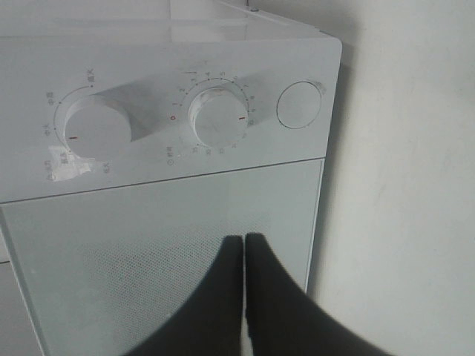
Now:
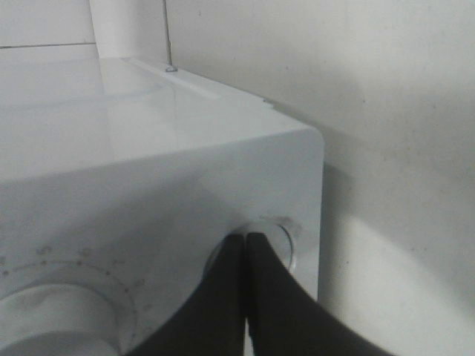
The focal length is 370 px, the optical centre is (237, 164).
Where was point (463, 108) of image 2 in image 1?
[401, 29]
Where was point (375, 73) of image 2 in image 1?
[372, 13]
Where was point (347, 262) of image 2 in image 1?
[347, 116]
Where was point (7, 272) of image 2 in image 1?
[209, 79]
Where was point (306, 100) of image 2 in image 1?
[338, 29]
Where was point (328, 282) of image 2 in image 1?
[336, 131]
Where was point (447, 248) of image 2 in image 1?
[388, 95]
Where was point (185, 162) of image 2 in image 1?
[278, 46]
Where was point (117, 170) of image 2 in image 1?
[252, 44]
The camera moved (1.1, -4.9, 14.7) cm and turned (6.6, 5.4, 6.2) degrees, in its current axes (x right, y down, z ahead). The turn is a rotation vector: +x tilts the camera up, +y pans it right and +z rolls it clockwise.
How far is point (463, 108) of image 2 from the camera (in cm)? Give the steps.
Match in image 1: (401, 29)
Lens distortion: small
Without the rotation = (401, 29) rotated by (-6.6, -5.4, -6.2) degrees = (344, 65)
Shift in x = 344 - 463 = -119 px
Pixels from centre = 344 - 237 = 107 px
Depth = (focal length * move right - pixels from centre * move ahead) / shift = (370 * 1.1 - 107 * 14.7) / (-119) = (407 - 1572.9) / (-119) = -1165.9 / (-119) = 9.8 cm
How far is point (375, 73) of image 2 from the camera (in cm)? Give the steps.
Match in image 1: (372, 13)
Lens distortion: small
Without the rotation = (372, 13) rotated by (-6.6, -5.4, -6.2) degrees = (316, 53)
Shift in x = 316 - 375 = -59 px
Pixels from centre = 316 - 237 = 79 px
Depth = (focal length * move right - pixels from centre * move ahead) / shift = (370 * 1.1 - 79 * 14.7) / (-59) = (407 - 1161.3) / (-59) = -754.3 / (-59) = 12.8 cm
